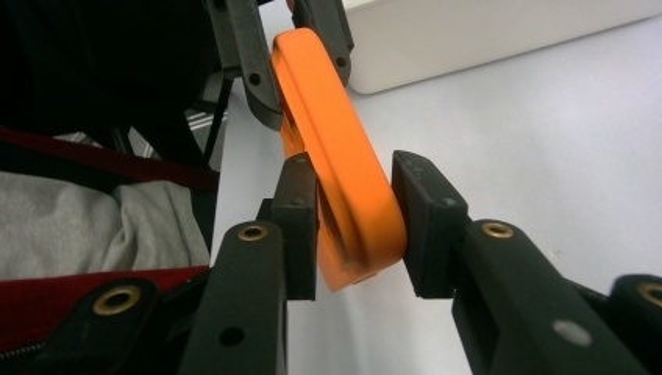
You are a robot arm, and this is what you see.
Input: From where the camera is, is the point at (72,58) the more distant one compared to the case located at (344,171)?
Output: yes
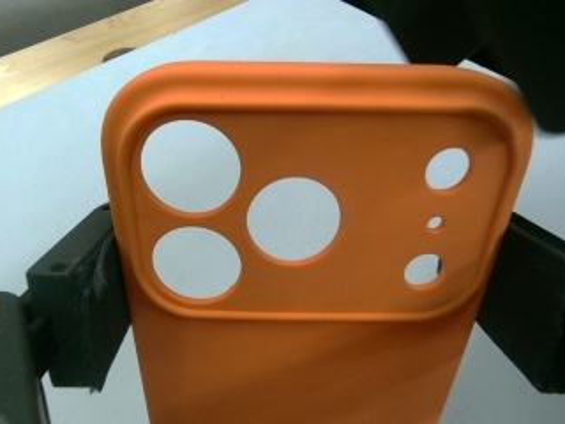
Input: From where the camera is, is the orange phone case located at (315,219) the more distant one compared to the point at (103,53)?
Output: no
